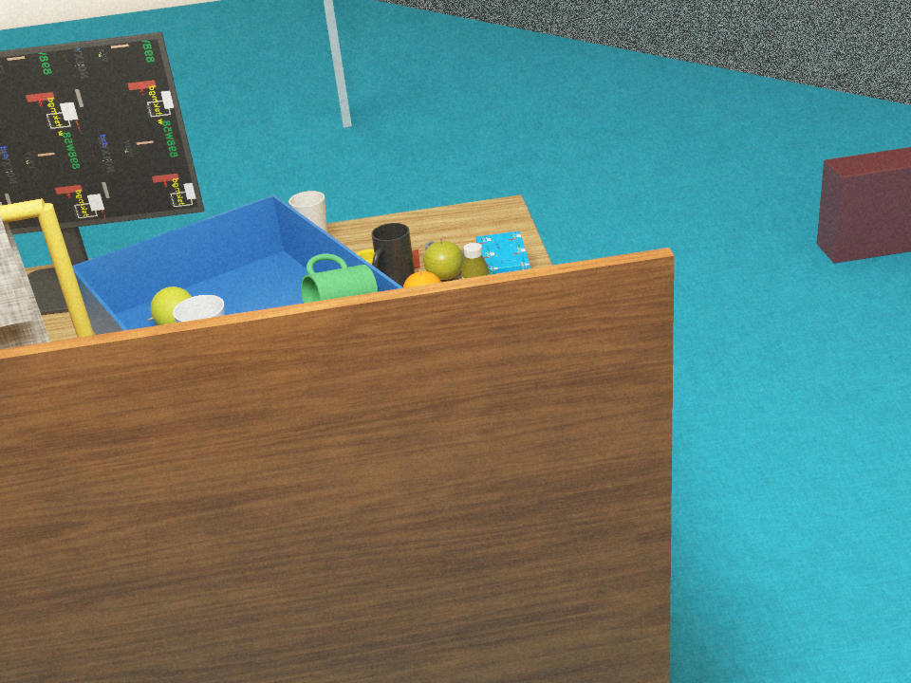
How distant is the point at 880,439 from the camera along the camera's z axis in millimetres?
2545

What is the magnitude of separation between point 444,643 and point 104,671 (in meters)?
0.453

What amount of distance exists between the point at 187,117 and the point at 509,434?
357.3cm

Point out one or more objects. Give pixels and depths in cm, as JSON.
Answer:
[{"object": "mug", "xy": [336, 281], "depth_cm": 179.9}]

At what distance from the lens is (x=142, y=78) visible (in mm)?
1963

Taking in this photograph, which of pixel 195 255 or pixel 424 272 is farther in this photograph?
pixel 195 255

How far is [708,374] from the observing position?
281.3 centimetres

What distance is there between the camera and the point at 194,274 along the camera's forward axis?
2.136 m

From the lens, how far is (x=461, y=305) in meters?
1.287

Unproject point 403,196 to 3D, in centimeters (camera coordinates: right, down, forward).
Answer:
(-17.2, -48.2, 381.2)

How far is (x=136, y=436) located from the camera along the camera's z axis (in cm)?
132.0

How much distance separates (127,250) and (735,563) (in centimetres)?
131.1

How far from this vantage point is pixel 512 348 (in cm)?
132.7

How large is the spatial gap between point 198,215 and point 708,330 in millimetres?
1792

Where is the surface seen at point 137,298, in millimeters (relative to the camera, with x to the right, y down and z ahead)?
(-582, -79, 2090)

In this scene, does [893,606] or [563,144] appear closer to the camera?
[893,606]

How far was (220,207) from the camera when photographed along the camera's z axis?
387.9cm

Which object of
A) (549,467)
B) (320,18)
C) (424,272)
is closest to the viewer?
(549,467)
